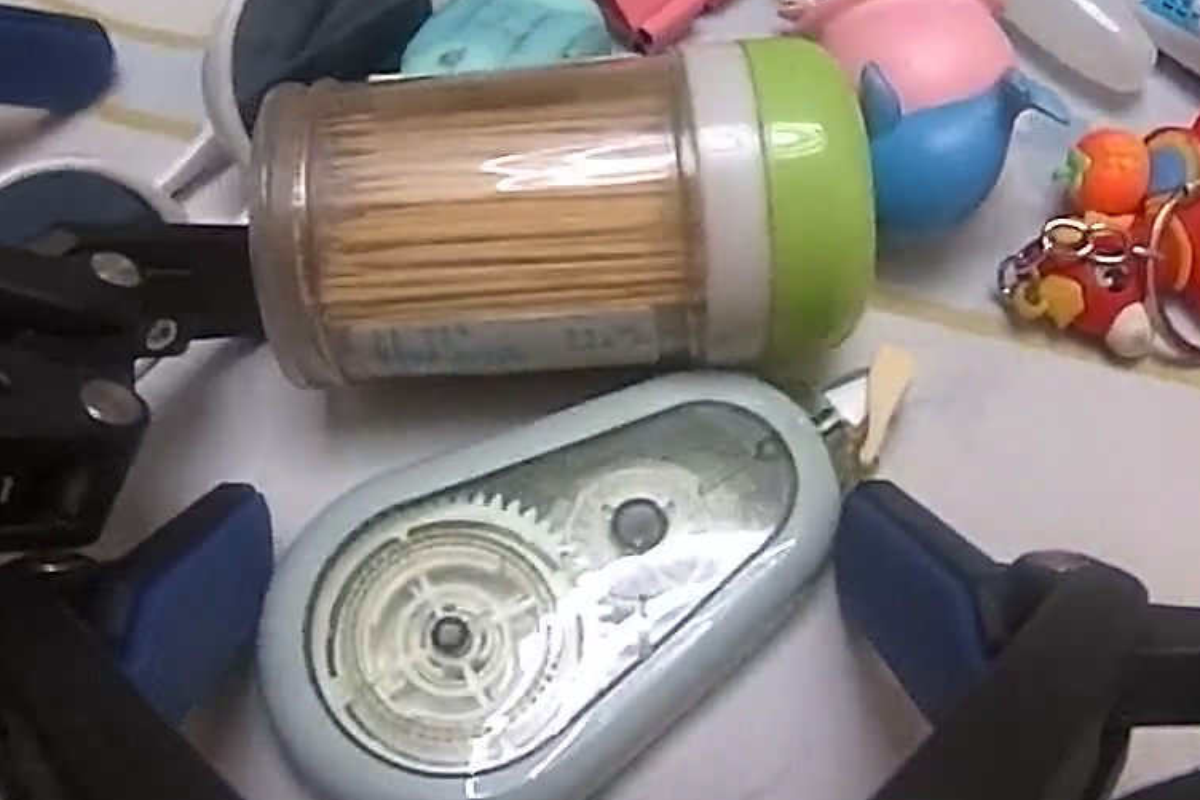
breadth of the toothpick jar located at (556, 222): 1.6 in.
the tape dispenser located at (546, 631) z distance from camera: 5.8 in.
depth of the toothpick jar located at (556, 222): 5.9 in.
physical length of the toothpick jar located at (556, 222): 3.2 in.
